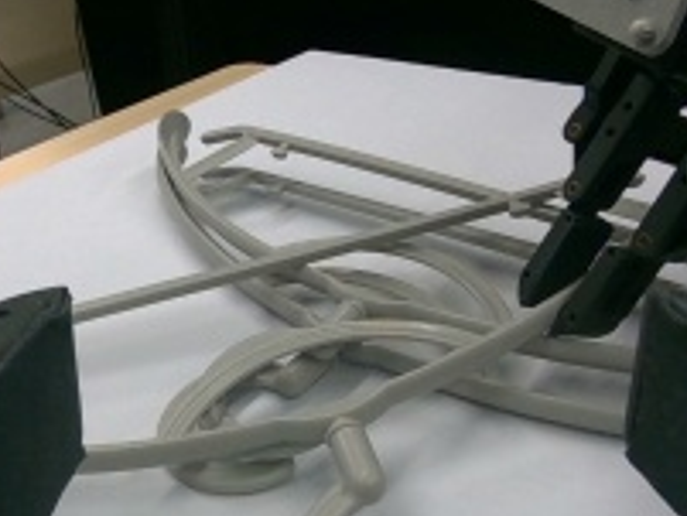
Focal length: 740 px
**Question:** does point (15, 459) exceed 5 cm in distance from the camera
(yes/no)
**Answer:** yes

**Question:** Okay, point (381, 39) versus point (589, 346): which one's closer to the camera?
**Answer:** point (589, 346)

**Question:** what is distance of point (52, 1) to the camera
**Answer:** 170.5 cm

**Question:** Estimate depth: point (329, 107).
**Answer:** 57.3 cm

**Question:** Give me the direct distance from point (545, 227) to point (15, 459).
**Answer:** 35.7 cm

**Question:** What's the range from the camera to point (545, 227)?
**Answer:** 40.1 cm

